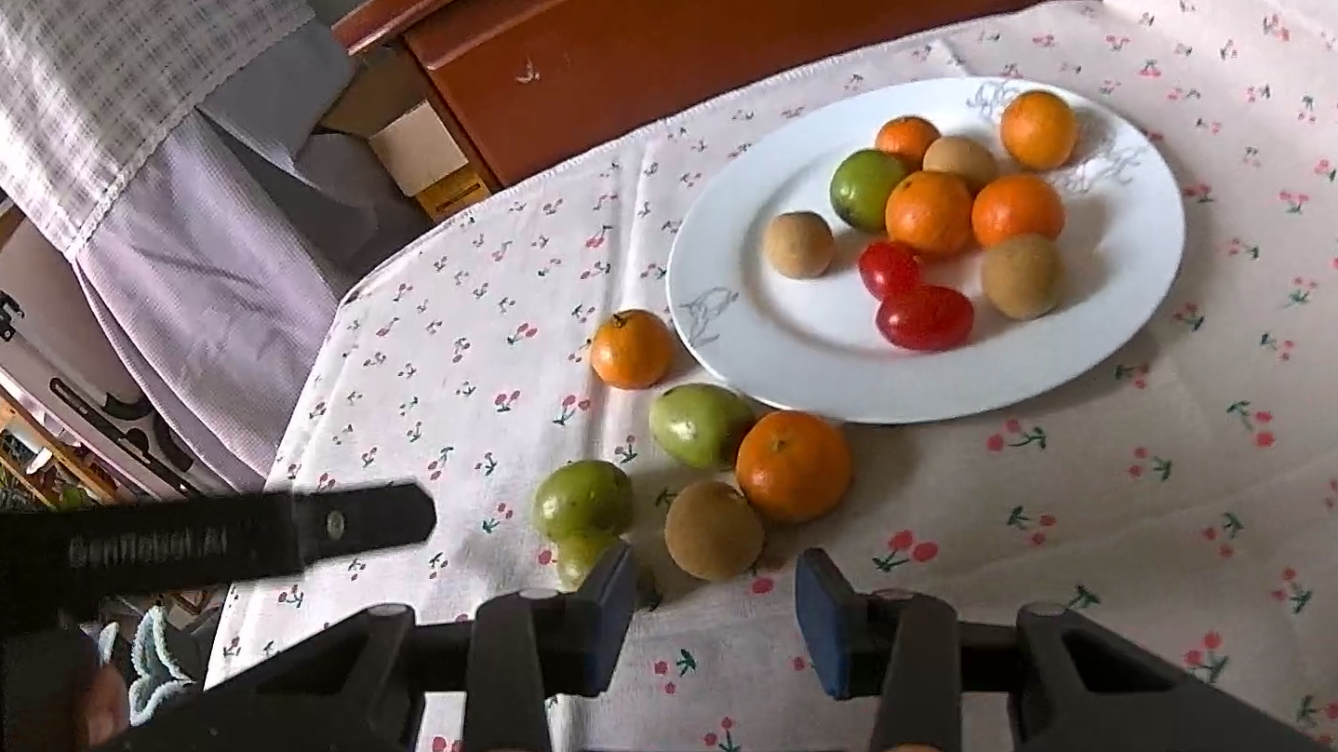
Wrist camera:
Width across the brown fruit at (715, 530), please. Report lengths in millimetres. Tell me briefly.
Side to side, the width of the brown fruit at (715, 530) is about 29 mm.
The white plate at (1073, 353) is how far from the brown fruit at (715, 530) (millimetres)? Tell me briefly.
The brown fruit at (715, 530) and the white plate at (1073, 353) are 116 mm apart.
